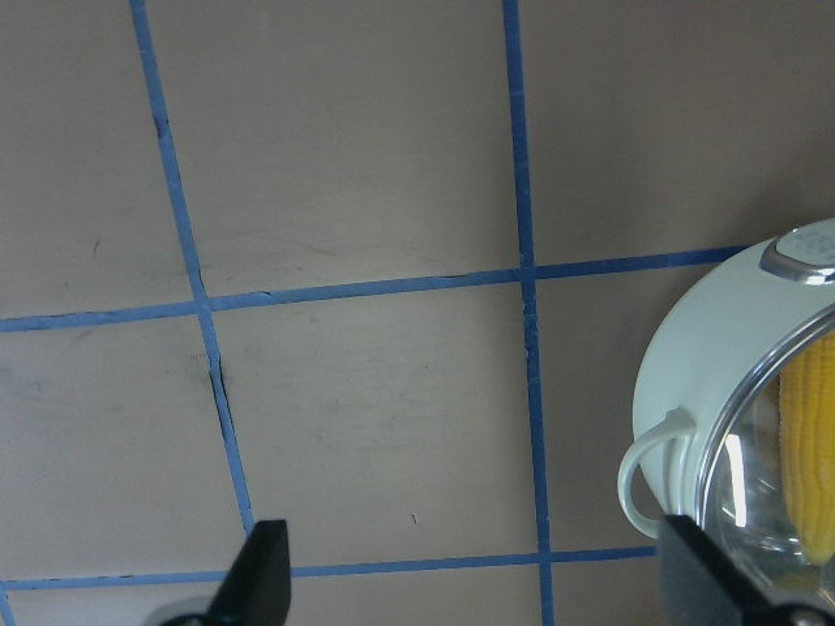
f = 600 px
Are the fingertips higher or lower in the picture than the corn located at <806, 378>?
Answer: lower
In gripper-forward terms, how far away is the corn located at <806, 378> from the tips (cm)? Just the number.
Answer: 19.0
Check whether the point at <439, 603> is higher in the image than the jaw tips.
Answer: no
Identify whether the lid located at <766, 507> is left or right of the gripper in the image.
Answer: right
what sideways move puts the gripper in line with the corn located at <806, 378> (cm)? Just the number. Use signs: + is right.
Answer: +21.2
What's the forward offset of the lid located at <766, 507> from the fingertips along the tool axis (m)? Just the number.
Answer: 0.231
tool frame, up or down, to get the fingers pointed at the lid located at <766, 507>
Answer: down
